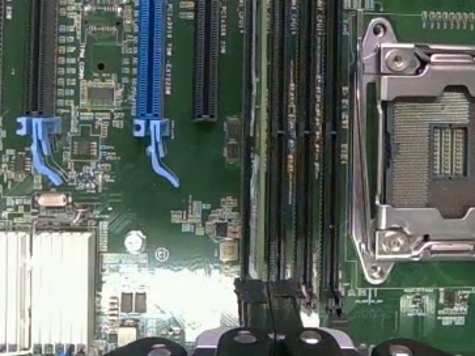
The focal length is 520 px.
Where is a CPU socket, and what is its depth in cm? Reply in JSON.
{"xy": [448, 135], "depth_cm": 20.3}
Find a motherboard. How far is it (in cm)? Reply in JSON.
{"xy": [174, 43], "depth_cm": 20.0}
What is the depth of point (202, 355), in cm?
10.0
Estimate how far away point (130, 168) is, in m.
0.198
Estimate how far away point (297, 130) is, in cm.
20.1
